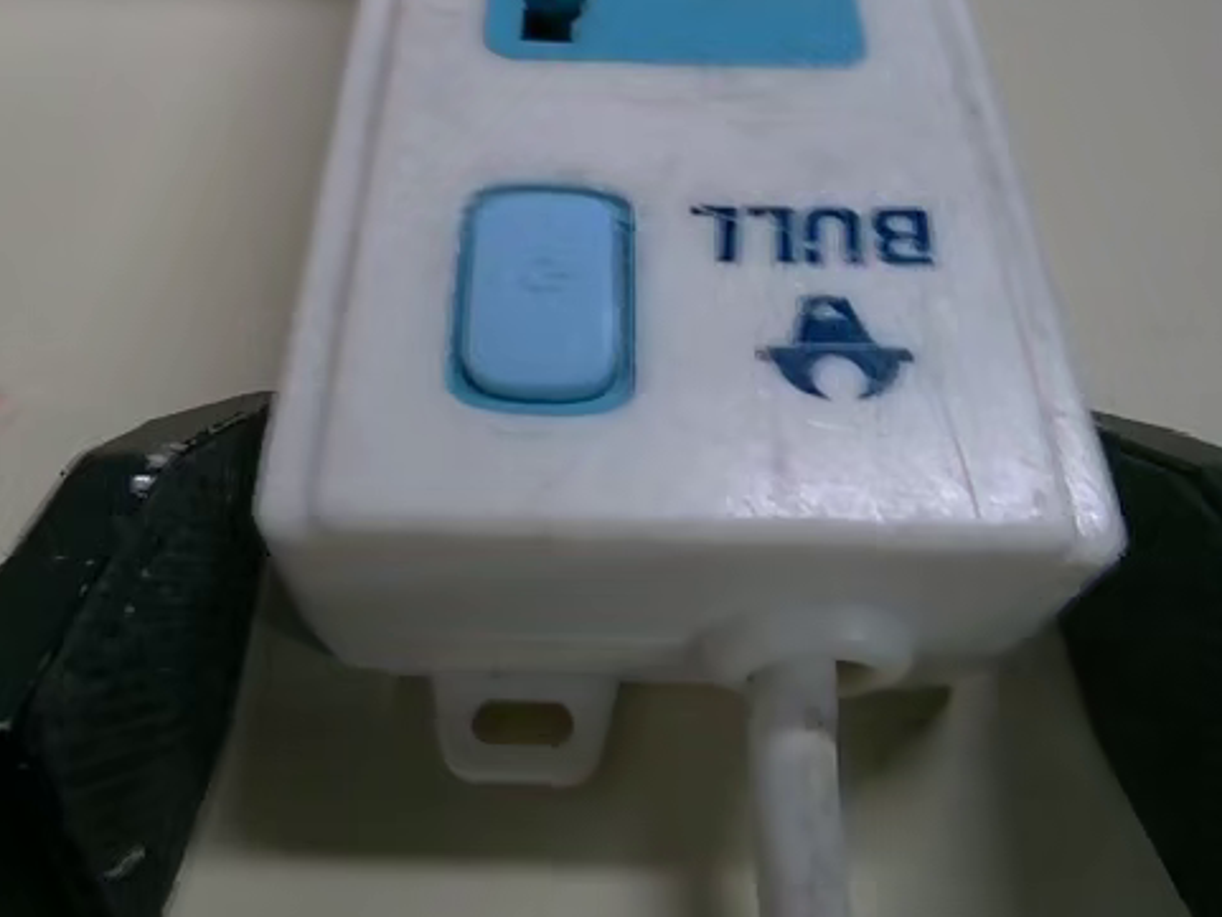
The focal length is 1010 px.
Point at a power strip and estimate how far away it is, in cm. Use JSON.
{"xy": [679, 379], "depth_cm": 7.0}
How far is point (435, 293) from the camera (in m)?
0.074
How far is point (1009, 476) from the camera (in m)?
0.066
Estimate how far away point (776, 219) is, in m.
0.077
